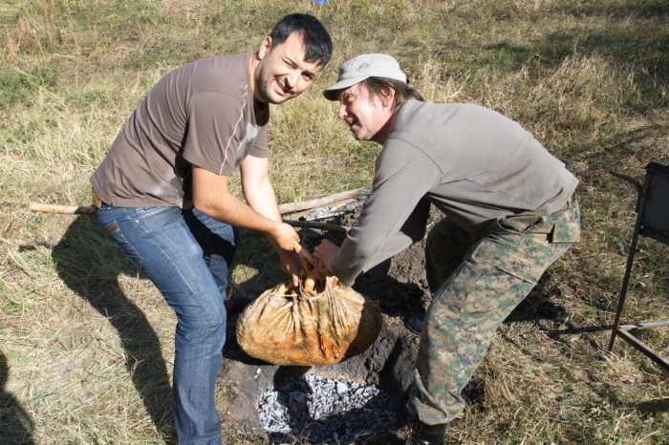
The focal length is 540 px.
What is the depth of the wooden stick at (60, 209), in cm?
299.0
